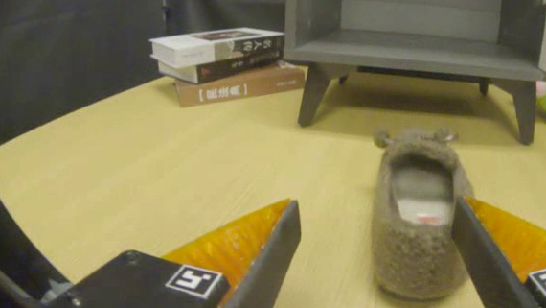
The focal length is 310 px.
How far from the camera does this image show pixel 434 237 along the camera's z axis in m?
0.15

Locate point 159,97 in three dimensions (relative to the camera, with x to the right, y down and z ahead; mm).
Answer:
(-243, -116, 607)

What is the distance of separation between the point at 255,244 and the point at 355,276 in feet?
0.45

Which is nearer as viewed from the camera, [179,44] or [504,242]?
[504,242]

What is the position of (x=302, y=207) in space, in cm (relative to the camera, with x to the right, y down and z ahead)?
(2.6, 6.2, 30.7)

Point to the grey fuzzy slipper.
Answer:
(418, 219)

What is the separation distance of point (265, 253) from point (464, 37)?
1.991ft

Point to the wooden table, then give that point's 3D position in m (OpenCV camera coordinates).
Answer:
[134, 175], at (-0.176, 0.041, 0.358)

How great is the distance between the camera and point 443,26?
490 millimetres

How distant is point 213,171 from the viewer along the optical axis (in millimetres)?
371

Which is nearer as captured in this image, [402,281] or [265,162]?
[402,281]

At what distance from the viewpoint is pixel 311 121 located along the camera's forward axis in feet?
1.61

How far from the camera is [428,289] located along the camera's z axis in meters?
0.16

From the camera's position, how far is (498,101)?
52.0cm

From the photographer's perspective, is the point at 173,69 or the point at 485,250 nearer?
the point at 485,250

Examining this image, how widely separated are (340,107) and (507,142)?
0.30 metres

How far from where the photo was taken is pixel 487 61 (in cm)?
32.2

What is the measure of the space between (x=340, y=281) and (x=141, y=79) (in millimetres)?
979

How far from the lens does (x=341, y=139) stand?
431 mm
